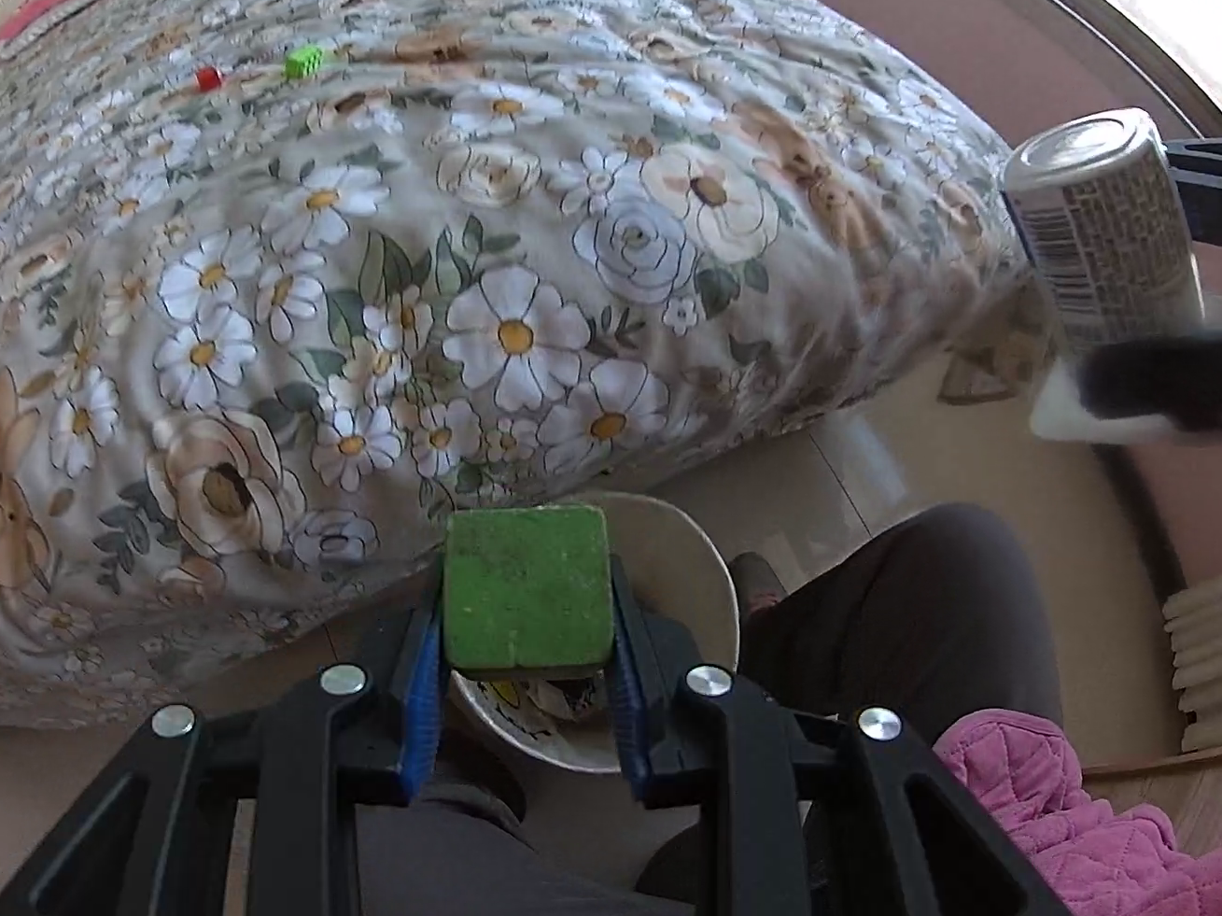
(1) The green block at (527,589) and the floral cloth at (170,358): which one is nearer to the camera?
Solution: The green block
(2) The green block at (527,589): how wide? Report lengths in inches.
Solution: 1 inch
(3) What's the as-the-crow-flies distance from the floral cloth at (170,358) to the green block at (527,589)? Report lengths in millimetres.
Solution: 276 millimetres
